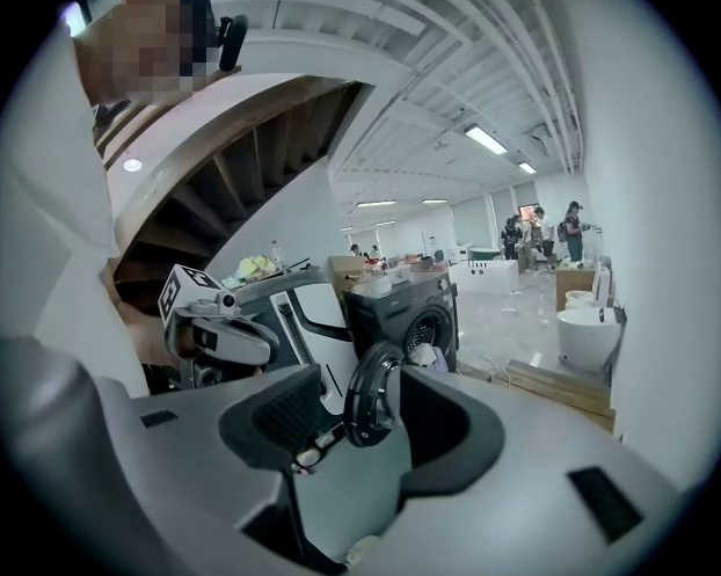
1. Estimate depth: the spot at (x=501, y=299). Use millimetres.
Approximately 2772 mm.
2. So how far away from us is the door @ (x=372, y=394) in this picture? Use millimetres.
Looks like 603 mm.
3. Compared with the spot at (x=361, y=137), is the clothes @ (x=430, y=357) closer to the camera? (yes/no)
Yes.
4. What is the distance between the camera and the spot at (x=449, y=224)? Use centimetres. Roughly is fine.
513 cm or so.
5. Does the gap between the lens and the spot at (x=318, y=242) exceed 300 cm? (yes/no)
No.
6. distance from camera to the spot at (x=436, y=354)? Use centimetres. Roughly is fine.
It's about 109 cm away.
